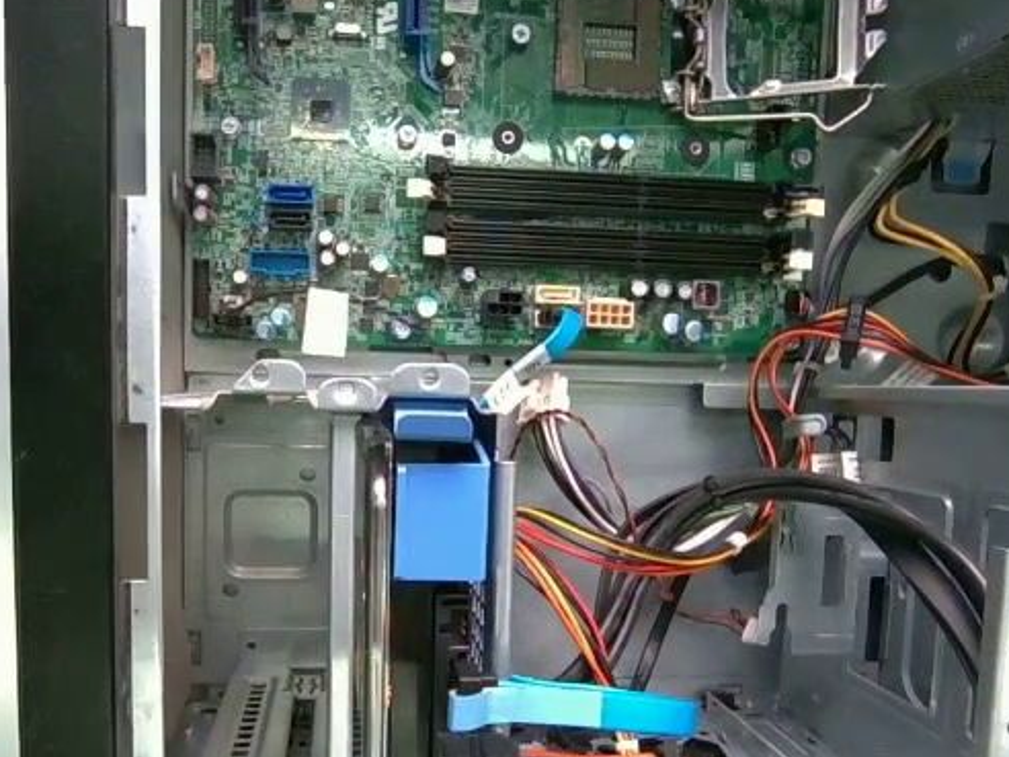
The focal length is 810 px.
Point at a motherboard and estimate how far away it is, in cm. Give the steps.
Location: (448, 138)
Edges: (190, 147), (815, 154)
Apparent size = √((815 − 190)² + (154 − 147)²) = 625 px
Real size ≈ 24.7 cm
Depth = focal length × real size / apparent size = 810 × 24.7 / 625 = 32.0 cm
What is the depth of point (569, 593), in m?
0.279
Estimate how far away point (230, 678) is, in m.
0.328
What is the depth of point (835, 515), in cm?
29.5
